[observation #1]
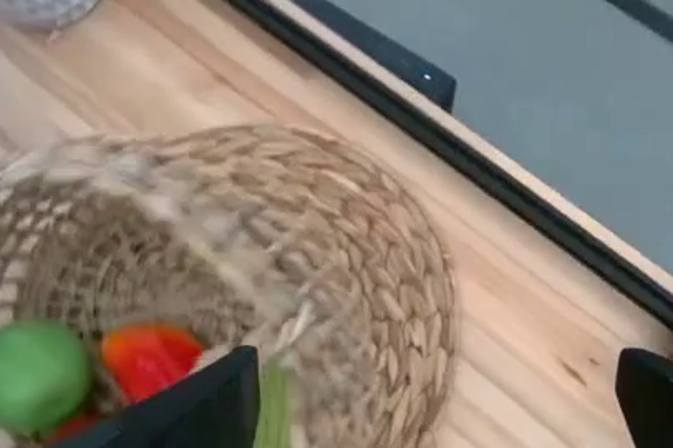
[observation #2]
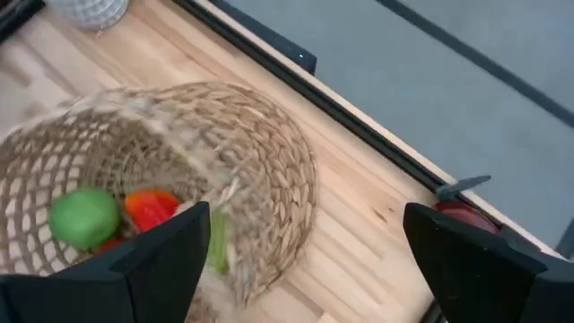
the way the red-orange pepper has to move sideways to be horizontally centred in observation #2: right.
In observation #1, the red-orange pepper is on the left.
